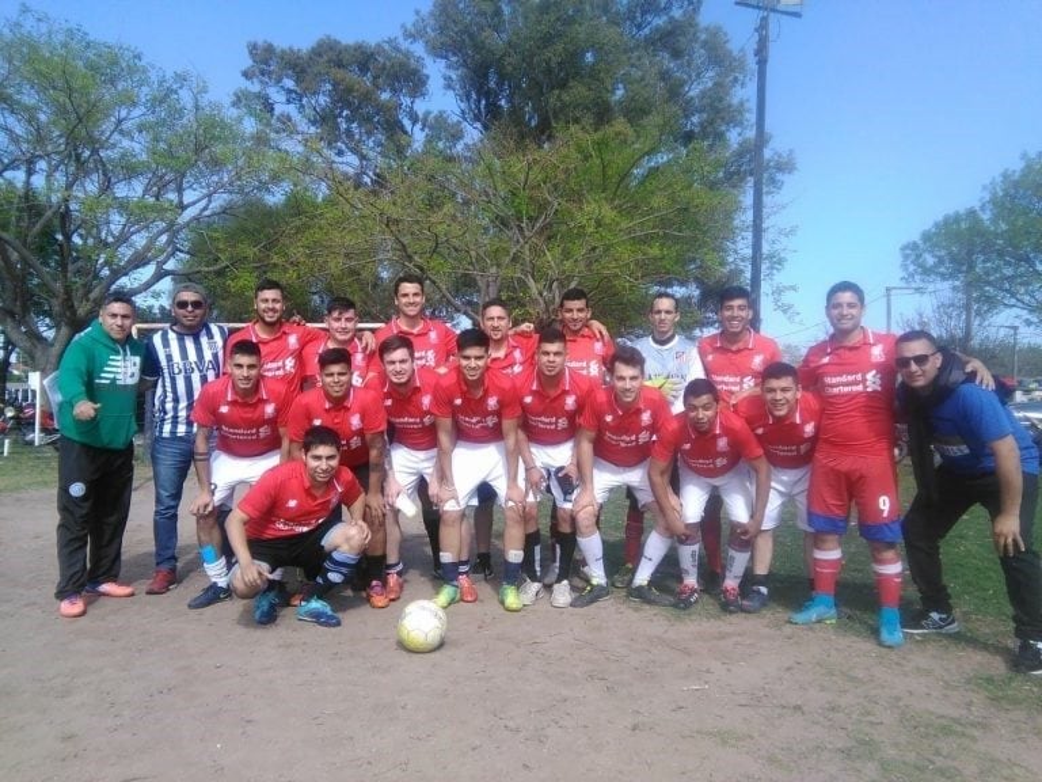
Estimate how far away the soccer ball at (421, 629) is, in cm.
443.0
